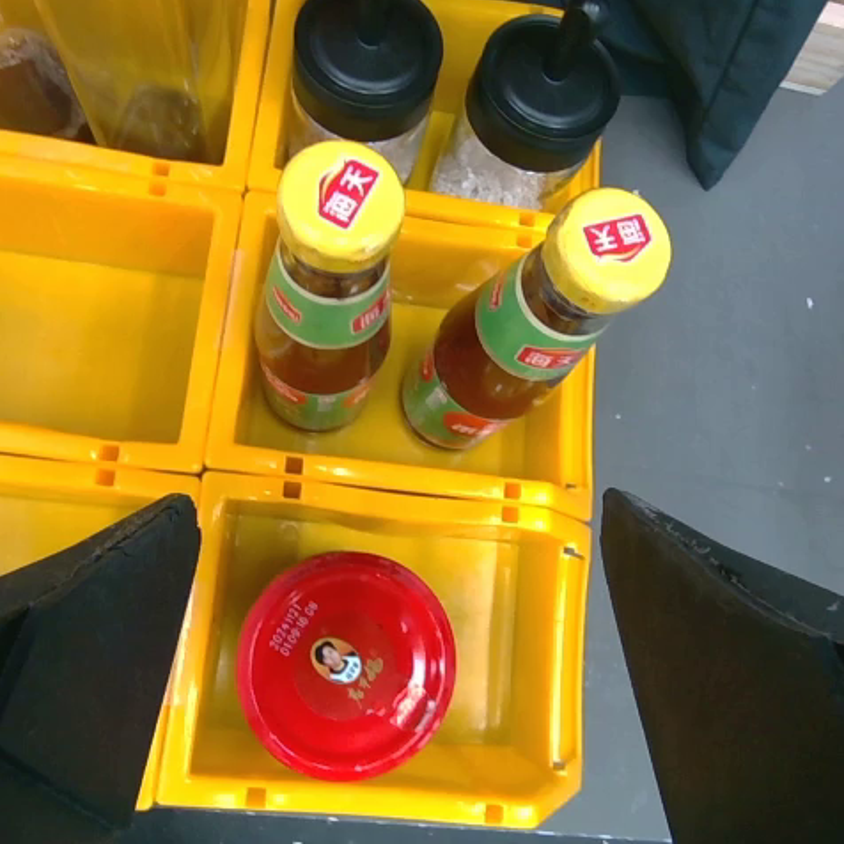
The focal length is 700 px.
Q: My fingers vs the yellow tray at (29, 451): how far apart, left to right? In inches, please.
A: 5 left
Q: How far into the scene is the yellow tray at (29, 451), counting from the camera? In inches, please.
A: 10
